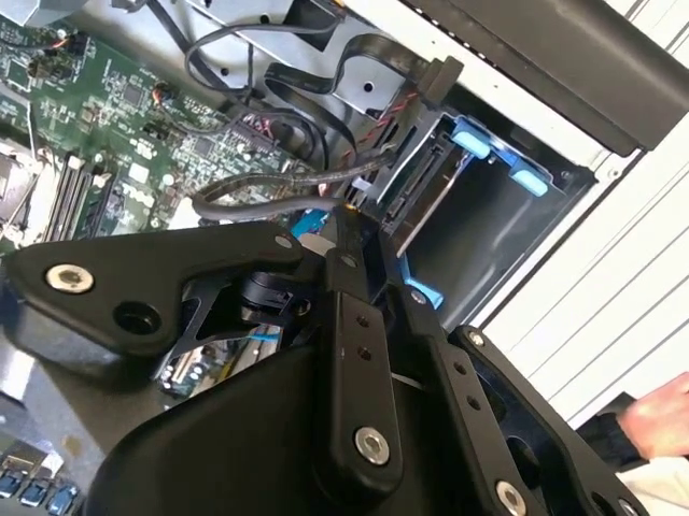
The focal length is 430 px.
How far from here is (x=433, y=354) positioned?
98mm

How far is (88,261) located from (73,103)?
0.309 m

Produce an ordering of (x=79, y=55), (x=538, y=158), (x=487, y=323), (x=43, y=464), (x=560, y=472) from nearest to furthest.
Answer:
(x=560, y=472) → (x=538, y=158) → (x=487, y=323) → (x=79, y=55) → (x=43, y=464)

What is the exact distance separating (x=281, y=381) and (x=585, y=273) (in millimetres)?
366

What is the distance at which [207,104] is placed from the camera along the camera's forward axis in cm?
31.3

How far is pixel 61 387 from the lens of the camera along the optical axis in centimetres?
6.3

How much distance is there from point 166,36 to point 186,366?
0.283 meters

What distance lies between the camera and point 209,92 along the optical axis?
0.315 meters

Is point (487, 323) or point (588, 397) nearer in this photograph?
point (487, 323)

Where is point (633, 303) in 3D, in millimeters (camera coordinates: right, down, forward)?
(262, 43, 380)

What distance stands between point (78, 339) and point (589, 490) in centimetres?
9.4

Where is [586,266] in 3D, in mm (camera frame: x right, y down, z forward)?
(210, 9, 366)

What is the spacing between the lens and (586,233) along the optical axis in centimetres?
35.2

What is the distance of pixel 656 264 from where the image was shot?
361mm

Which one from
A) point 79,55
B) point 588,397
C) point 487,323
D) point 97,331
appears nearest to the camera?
point 97,331

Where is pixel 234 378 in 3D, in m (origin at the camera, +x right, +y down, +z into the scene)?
(-0.019, 0.022, 0.075)

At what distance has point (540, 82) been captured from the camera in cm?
15.5

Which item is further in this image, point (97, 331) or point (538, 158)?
point (538, 158)

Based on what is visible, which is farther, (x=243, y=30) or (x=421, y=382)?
(x=243, y=30)

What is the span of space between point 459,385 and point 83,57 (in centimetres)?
34.2

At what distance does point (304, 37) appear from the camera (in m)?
0.216

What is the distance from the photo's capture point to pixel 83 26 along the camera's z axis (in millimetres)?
302

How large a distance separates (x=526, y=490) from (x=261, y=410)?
47mm
